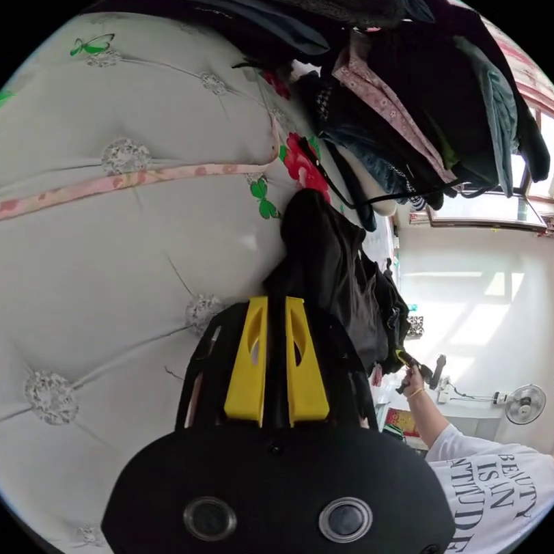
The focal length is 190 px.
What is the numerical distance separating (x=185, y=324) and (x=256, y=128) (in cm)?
25.0

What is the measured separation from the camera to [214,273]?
163 millimetres

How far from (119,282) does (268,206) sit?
0.179 metres

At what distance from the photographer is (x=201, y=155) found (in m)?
0.152

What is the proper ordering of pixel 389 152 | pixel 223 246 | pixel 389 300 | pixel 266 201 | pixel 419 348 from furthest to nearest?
pixel 419 348 > pixel 389 300 > pixel 389 152 > pixel 266 201 > pixel 223 246

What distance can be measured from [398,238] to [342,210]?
2.579m

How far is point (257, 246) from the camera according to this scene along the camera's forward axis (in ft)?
0.680

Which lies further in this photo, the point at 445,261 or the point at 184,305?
the point at 445,261

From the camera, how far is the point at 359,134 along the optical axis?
0.995 feet

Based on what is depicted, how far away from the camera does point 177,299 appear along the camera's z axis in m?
0.134

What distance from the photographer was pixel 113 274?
97 millimetres

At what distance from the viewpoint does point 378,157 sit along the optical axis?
0.362m

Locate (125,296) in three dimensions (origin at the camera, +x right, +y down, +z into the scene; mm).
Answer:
(-100, 10, 103)

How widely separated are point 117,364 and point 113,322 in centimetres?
2.8

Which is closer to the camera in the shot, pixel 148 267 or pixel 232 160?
pixel 148 267

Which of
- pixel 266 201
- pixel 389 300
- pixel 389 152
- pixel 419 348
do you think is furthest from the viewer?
pixel 419 348

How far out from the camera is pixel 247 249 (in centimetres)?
19.6

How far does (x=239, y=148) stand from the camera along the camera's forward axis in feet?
0.621

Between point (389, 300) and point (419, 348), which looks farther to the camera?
point (419, 348)

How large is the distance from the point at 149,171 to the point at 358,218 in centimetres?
62.1

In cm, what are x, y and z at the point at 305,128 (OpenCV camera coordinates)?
(5.4, -30.6, 32.8)

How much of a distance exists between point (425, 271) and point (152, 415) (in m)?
2.882

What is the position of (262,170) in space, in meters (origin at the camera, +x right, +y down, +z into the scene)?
(-0.018, -0.132, 0.220)
